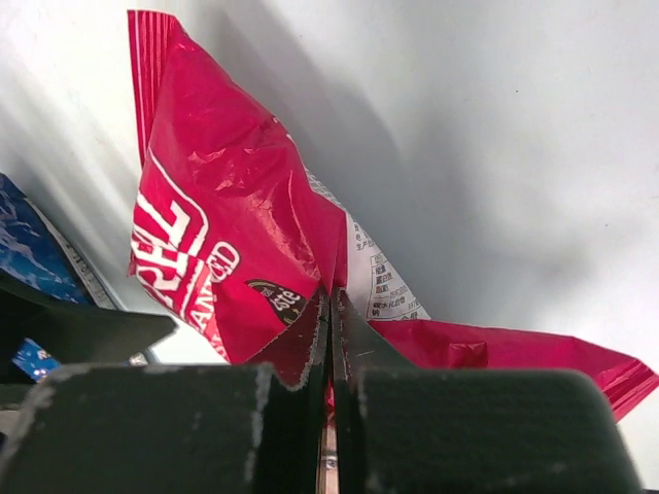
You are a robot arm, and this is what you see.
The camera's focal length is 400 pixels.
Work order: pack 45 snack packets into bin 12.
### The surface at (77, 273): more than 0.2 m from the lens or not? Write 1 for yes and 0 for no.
1

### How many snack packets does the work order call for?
45 packets

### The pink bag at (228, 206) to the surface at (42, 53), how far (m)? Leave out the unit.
0.184

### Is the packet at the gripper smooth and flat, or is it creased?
It is creased and bunched up near the jaws.

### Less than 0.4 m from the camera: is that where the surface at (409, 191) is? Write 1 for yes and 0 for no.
1

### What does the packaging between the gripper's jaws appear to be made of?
It appears to be made of thin, shiny plastic film.

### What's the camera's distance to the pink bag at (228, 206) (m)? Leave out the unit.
0.163

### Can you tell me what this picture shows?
A dark gripper is at a crumpled red packet with white lettering on a pale surface, with part of a blue package visible at the left edge.

